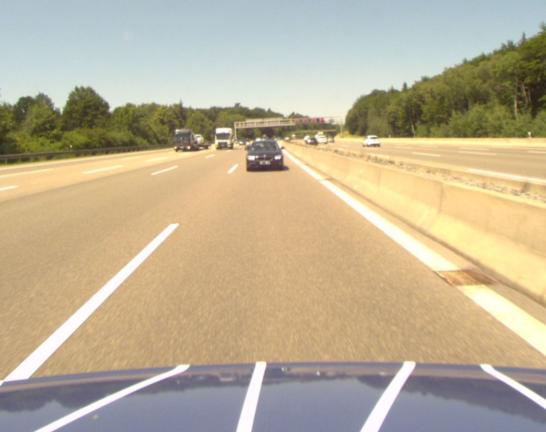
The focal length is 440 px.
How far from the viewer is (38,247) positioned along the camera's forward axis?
7256 mm

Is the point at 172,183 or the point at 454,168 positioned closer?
the point at 172,183

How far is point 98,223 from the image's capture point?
9.21 metres

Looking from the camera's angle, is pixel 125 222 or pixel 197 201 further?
pixel 197 201

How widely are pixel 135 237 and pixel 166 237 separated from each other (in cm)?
55

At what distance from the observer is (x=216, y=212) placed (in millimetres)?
10101

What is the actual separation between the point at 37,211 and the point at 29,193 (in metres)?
4.20

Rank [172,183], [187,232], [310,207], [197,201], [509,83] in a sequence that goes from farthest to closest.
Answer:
1. [509,83]
2. [172,183]
3. [197,201]
4. [310,207]
5. [187,232]

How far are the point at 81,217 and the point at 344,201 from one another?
6.19 metres

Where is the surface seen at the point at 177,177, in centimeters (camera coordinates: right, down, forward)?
(-425, -176, 1904)

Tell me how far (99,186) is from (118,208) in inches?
236

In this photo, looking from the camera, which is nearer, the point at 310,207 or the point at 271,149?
the point at 310,207

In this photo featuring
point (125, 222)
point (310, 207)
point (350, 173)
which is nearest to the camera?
point (125, 222)

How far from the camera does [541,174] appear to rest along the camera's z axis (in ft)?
54.5

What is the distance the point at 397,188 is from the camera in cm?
863

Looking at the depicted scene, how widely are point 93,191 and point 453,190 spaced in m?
11.4

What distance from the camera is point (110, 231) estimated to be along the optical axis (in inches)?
327

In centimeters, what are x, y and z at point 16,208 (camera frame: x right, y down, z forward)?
(-677, -26, 1143)

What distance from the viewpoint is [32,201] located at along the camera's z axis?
492 inches

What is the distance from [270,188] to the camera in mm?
14336

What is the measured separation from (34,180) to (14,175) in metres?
3.76

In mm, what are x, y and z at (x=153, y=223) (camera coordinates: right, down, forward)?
(-2440, 101, 8877)

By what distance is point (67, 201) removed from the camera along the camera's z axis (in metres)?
12.4
